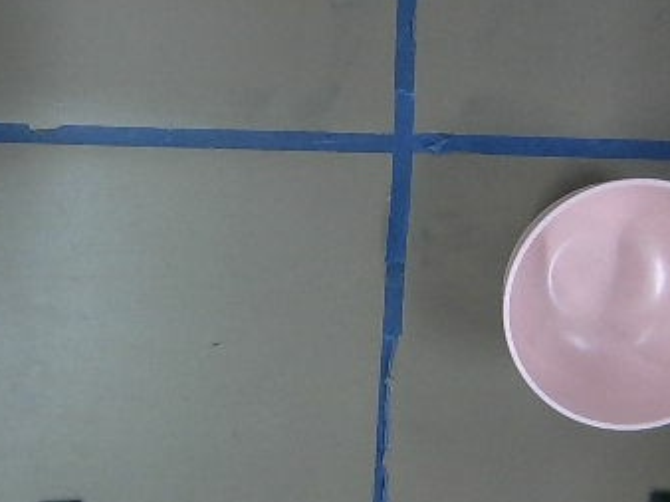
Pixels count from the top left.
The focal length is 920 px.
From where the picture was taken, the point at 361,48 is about 0.449 m away.
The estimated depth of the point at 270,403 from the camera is 0.492 m.
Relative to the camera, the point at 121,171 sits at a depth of 0.458 m.
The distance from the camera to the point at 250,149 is 0.458 m.
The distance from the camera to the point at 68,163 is 0.456 m.
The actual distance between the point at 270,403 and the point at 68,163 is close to 0.163 m.
